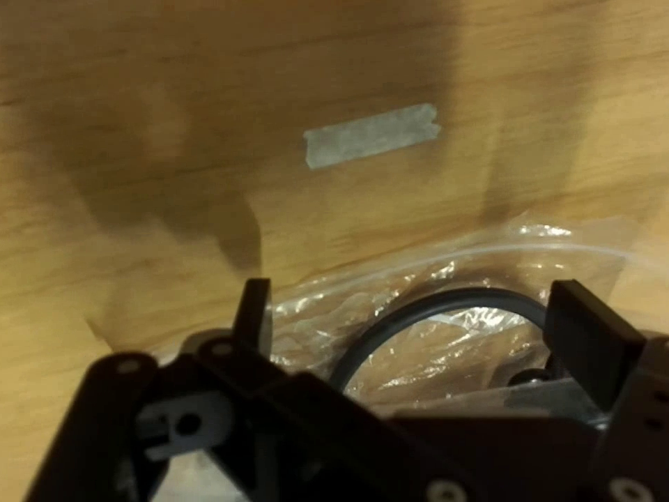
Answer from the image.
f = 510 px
Looking at this photo, what's the depth of the pale tape strip at (373, 135) in mm? Just the number. 149
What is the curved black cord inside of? The curved black cord is inside a clear plastic bag.
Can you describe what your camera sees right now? I see a light wooden surface with soft shadows across it and a short strip of pale tape stuck to it. Closer to me is a crinkled clear plastic bag holding something black and curved. My dark gripper fingers are in the foreground, on either side of the bag.
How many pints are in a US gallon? There are eight pints in a US gallon.
